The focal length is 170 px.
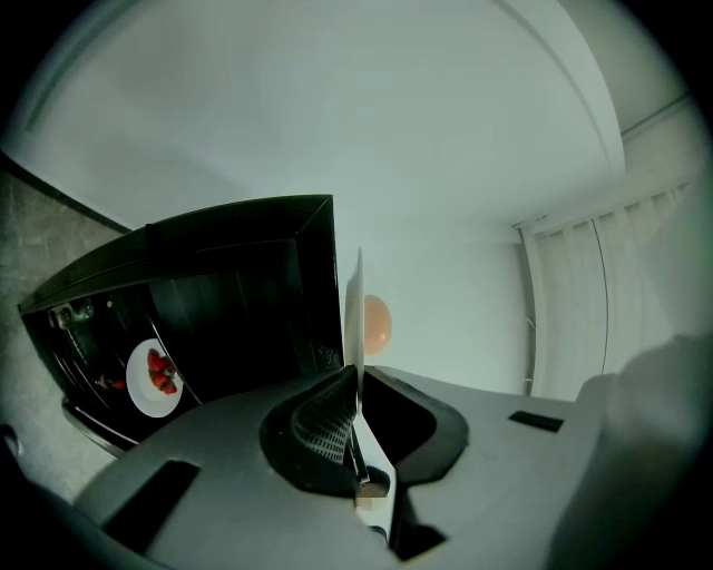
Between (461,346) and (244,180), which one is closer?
(244,180)

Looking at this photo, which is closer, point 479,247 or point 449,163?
point 449,163

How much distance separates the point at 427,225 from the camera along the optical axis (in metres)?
0.949

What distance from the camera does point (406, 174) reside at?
0.555 meters

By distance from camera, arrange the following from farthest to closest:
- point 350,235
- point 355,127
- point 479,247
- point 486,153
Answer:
1. point 479,247
2. point 350,235
3. point 486,153
4. point 355,127

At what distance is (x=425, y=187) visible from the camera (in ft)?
2.106

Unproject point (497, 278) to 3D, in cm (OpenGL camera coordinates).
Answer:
(103.1, 3.5, -104.2)

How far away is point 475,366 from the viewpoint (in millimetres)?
952

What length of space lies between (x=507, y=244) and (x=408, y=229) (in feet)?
3.081

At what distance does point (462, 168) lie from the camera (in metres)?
0.512

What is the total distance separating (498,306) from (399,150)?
48.19 inches

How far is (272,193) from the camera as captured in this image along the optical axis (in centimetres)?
55.6

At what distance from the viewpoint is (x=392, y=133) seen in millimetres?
376

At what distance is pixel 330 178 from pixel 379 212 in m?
0.345

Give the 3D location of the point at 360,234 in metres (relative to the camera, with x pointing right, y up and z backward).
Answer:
(0.012, 0.265, -0.884)

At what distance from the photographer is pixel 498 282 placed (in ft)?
3.418

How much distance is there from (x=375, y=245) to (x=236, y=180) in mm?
696
